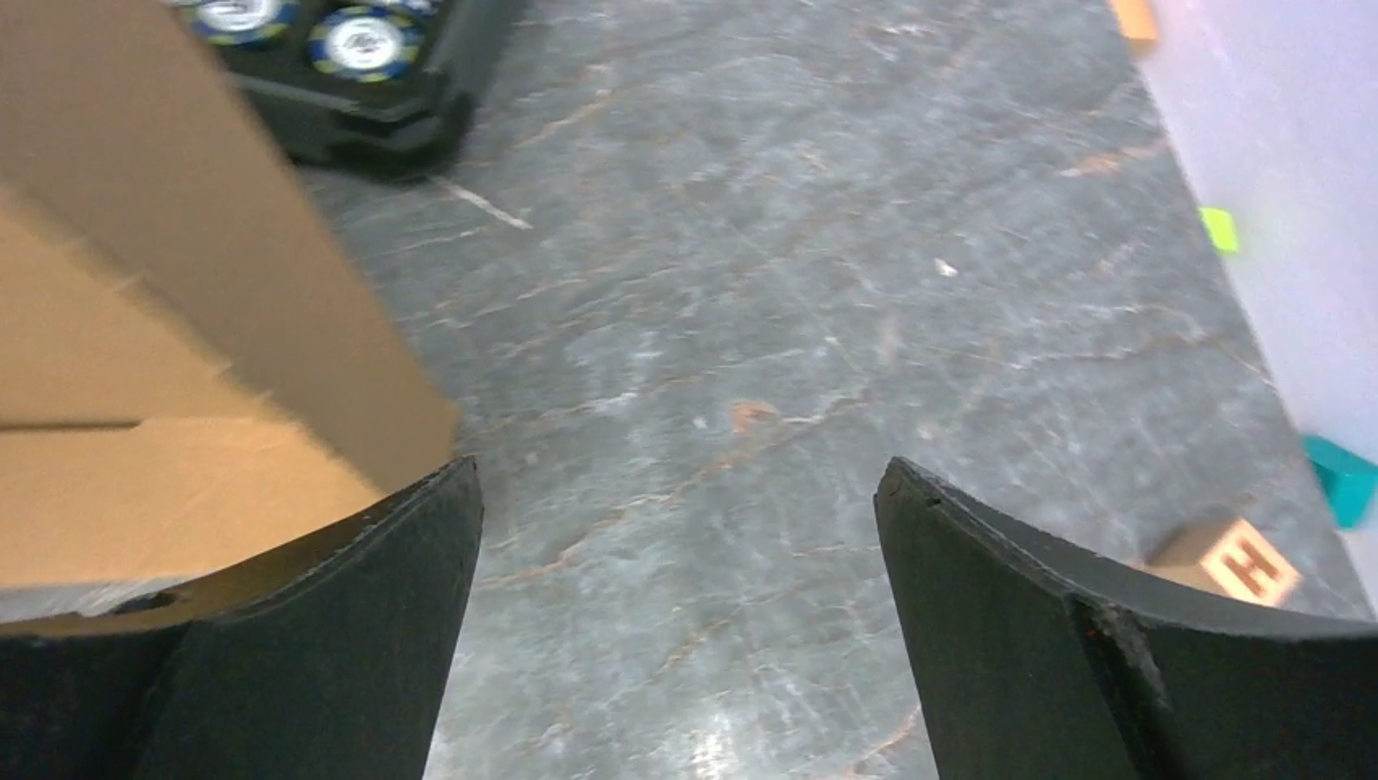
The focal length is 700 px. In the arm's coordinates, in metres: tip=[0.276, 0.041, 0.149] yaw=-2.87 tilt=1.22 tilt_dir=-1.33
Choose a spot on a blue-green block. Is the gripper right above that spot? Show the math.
Blue-green block: pixel (1346, 475)
Spot straight below the gripper: (654, 549)
Error right in the image ~ 0.331 m
Error up in the image ~ 0.038 m
Image right, in the arm's axes = (cos(yaw), sin(yaw)) = (cos(-2.87), sin(-2.87)) = (-0.963, -0.268)
Image up, in the arm's axes = (-sin(yaw), cos(yaw)) = (0.268, -0.963)
Move = error right * image right + error up * image up = 0.331 * (-0.963, -0.268) + 0.038 * (0.268, -0.963) = (-0.309, -0.125) m
Goal = tip + move = (0.276, 0.041) + (-0.309, -0.125) = (-0.033, -0.084) m
Distance to move = sqrt((-0.309)**2 + (-0.125)**2) = 0.333 m
Lined up (within 0.02 m)? 0.333 >= 0.02, so no
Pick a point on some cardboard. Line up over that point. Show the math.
Cardboard: pixel (221, 407)
Spot straight below the gripper: (654, 549)
Error right in the image ~ -0.174 m
Error up in the image ~ 0.053 m
Image right, in the arm's axes = (cos(yaw), sin(yaw)) = (cos(-2.87), sin(-2.87)) = (-0.963, -0.268)
Image up, in the arm's axes = (-sin(yaw), cos(yaw)) = (0.268, -0.963)
Move = error right * image right + error up * image up = -0.174 * (-0.963, -0.268) + 0.053 * (0.268, -0.963) = (0.182, -0.004) m
Goal = tip + move = (0.276, 0.041) + (0.182, -0.004) = (0.458, 0.037) m
Distance to move = sqrt(0.182**2 + (-0.004)**2) = 0.182 m
Lined up before moving (within 0.02 m)? 0.182 >= 0.02, so no
